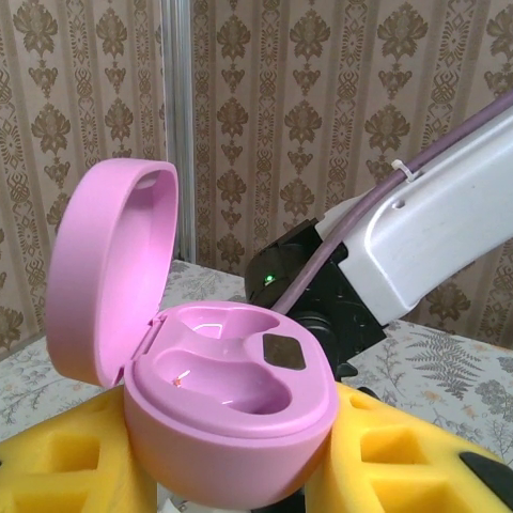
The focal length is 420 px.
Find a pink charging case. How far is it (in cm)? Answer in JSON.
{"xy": [232, 395], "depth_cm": 7.7}
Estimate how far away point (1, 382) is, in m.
0.54
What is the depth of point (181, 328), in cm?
9.2
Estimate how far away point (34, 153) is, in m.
0.60
